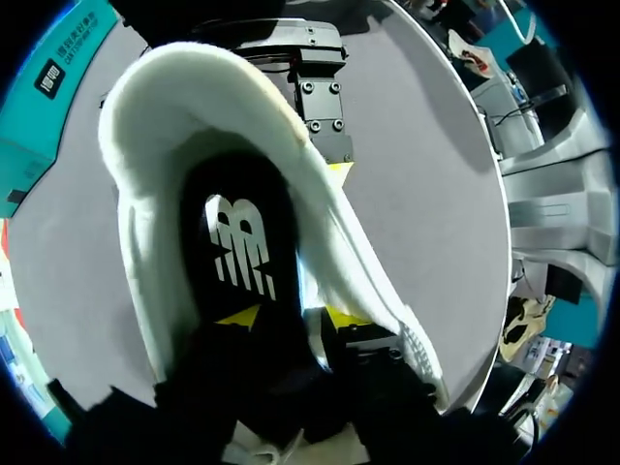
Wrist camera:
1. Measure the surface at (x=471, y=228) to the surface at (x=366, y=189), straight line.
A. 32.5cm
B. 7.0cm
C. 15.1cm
C
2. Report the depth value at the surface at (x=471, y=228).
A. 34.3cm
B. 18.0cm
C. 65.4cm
B
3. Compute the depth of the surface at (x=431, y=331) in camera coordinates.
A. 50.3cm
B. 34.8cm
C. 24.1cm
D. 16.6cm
D
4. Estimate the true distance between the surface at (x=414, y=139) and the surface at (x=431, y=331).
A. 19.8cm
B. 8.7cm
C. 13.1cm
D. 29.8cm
A
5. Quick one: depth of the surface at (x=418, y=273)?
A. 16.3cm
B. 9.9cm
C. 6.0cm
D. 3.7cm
A
